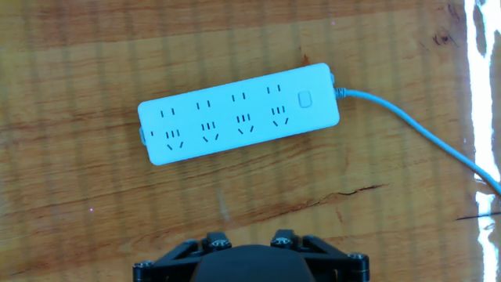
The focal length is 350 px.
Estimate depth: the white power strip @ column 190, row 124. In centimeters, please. 40.0
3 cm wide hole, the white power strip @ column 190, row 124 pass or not no
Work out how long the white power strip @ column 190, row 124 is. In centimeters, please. 22.4
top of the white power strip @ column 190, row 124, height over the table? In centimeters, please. 2.8
